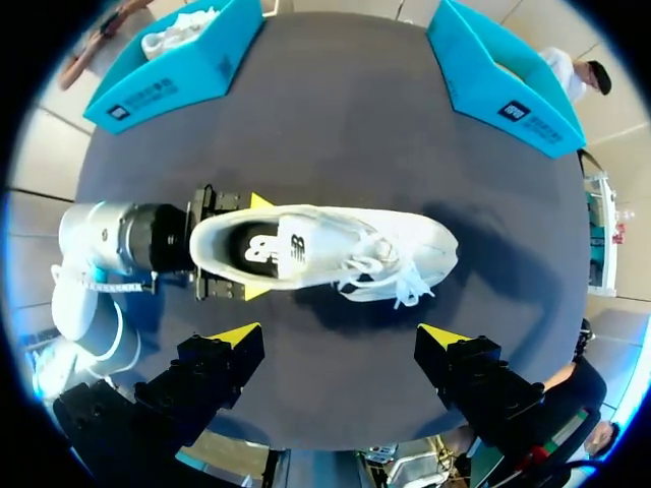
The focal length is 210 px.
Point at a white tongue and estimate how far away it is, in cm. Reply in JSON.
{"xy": [312, 246], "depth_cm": 17.3}
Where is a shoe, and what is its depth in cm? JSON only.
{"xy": [380, 254], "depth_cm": 19.5}
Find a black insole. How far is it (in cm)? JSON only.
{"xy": [238, 243], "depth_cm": 22.3}
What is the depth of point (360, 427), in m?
0.278
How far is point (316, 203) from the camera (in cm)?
27.4
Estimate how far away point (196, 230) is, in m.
0.149
